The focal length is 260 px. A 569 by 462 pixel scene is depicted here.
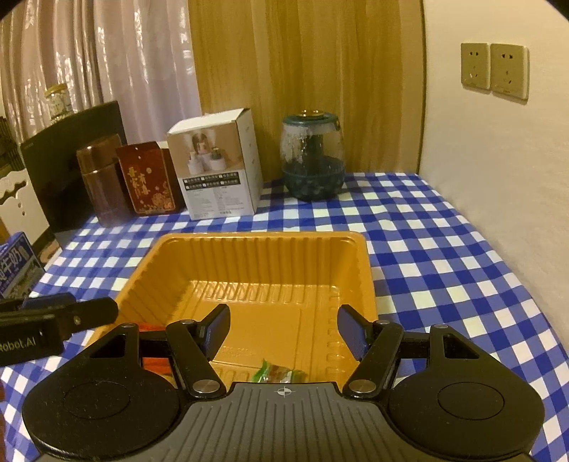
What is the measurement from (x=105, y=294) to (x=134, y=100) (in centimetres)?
133.5

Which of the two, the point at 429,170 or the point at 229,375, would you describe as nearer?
the point at 229,375

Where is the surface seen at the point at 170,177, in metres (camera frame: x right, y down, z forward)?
(-0.231, -0.139, 0.492)

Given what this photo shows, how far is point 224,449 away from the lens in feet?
0.123

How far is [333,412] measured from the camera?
4.8cm

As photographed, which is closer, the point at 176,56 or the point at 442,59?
the point at 442,59

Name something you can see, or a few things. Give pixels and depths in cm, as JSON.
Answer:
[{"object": "orange tray", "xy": [270, 256], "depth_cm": 33.0}, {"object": "green-wrapped candy", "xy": [279, 373], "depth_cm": 23.3}]

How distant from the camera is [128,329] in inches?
3.03

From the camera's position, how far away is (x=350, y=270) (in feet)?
0.951

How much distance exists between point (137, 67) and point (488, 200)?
1614 millimetres

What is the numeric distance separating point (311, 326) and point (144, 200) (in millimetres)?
442

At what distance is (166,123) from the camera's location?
50.31 inches

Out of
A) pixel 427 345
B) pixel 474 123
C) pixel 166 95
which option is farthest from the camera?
pixel 166 95

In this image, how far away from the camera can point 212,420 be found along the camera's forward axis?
4.5 centimetres

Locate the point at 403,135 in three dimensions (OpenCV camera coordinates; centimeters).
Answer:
(28.4, -26.1, 55.0)

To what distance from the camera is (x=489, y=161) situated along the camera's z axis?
33.6 centimetres

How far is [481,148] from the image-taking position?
348 mm

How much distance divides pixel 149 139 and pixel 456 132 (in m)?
1.479
